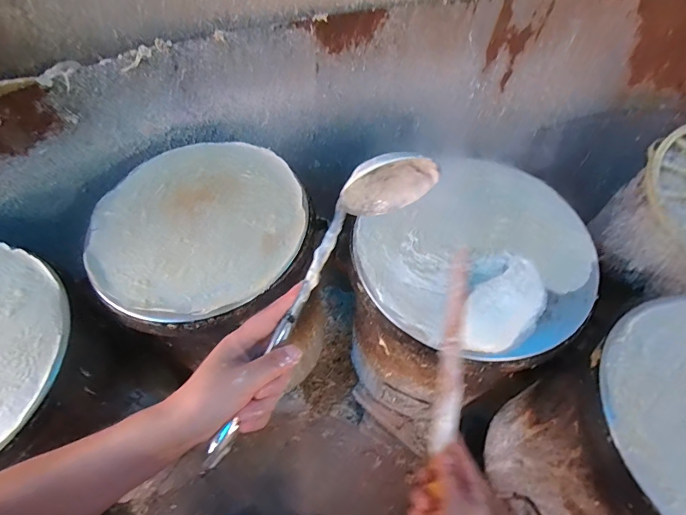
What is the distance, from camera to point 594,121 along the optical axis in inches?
39.97

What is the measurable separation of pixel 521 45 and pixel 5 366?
3.635 ft

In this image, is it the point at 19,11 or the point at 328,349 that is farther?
the point at 328,349

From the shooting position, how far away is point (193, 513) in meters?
1.19

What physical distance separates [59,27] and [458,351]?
39.25 inches

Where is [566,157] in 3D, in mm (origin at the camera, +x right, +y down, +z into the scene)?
(587, -259, 1087)

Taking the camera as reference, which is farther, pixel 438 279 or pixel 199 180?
pixel 199 180

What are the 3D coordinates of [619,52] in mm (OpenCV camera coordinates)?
(584, -431, 894)

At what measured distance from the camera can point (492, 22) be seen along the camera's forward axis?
2.753 feet

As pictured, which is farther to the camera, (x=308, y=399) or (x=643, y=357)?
(x=308, y=399)

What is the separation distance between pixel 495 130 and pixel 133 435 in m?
1.03

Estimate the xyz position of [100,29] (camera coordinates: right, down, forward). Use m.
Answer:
(-0.493, -0.459, 0.790)

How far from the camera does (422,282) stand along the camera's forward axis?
0.61 meters

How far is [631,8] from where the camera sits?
834 mm

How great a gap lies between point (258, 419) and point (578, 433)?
0.50m

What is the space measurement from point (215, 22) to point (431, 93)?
19.24 inches

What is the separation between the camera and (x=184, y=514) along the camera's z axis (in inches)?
46.58

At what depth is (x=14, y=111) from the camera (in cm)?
66.7

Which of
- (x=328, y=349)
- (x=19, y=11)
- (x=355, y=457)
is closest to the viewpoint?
(x=19, y=11)

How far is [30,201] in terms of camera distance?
2.550ft

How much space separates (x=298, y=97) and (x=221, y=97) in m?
0.17

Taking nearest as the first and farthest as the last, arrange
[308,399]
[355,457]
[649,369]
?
[649,369] → [308,399] → [355,457]

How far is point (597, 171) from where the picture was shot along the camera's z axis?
110.2cm
